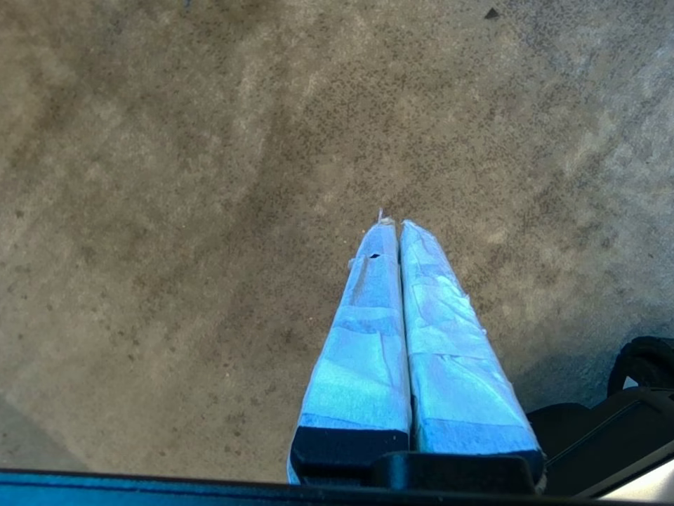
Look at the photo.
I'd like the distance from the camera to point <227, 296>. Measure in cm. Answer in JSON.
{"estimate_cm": 52.9}
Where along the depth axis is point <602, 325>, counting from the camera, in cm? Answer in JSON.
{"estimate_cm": 51.7}
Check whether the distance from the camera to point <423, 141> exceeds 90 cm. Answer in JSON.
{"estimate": false}
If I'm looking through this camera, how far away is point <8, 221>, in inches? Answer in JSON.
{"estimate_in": 20.7}
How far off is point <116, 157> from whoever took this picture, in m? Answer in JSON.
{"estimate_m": 0.508}
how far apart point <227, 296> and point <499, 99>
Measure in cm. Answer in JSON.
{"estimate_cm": 37.3}
